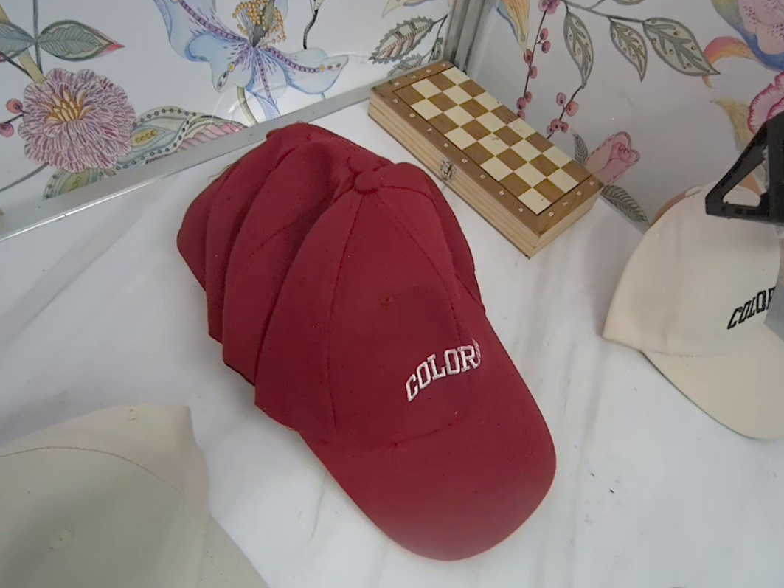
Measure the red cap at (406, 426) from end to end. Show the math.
Actual size ≈ 21.6 cm
Endpoints: (315, 221), (464, 556)
Size in pixels = √((464 - 315)² + (556 - 221)²) = 367 px
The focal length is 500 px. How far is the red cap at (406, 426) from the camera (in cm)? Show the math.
Depth = focal length × actual size / size in pixels = 500 × 21.6 / 367 = 29.4 cm
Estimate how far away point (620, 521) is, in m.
0.368
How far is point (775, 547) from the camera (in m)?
0.386
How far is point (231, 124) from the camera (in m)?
0.518
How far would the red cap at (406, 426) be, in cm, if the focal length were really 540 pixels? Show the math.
Depth = focal length × actual size / size in pixels = 540 × 21.6 / 367 = 31.8 cm
